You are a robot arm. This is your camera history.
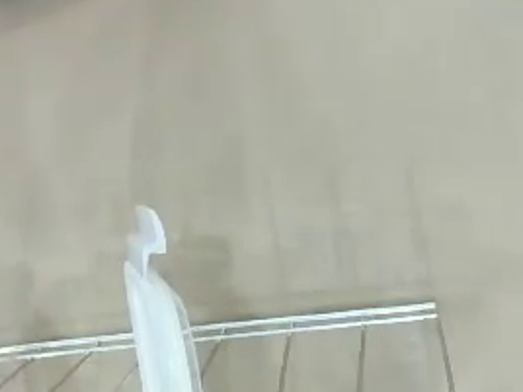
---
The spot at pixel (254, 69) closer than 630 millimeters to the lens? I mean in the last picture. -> Yes.
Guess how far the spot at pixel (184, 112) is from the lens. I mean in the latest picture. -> 362 millimeters.
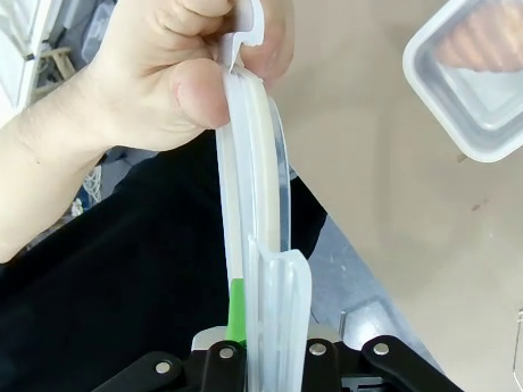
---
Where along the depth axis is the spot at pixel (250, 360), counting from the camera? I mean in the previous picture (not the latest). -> 369 millimeters.
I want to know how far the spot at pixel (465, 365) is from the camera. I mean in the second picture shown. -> 495 millimeters.
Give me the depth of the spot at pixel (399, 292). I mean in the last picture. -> 516 millimeters.
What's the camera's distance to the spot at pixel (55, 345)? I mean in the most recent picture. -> 385 millimeters.
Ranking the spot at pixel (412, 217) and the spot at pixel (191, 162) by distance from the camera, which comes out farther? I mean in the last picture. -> The spot at pixel (191, 162).
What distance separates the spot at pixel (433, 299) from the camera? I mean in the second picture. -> 489 millimeters.
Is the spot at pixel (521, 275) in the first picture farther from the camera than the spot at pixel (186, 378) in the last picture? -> Yes.
